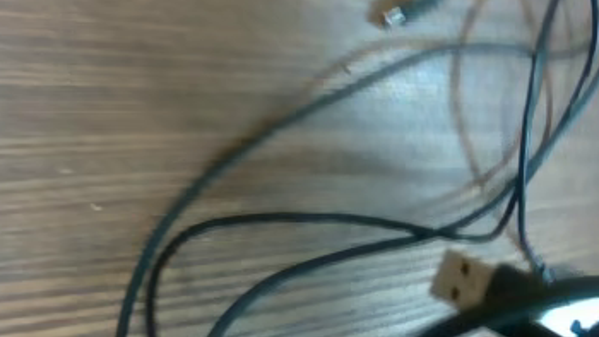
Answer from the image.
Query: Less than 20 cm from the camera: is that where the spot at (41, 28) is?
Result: Yes
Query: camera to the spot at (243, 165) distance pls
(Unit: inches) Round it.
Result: Approximately 8 in
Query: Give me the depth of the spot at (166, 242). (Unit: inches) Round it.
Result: Approximately 7 in
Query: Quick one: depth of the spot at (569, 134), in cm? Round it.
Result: Approximately 29 cm
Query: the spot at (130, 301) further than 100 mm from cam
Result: Yes
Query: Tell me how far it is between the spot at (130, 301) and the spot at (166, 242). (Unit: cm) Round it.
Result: Approximately 2 cm
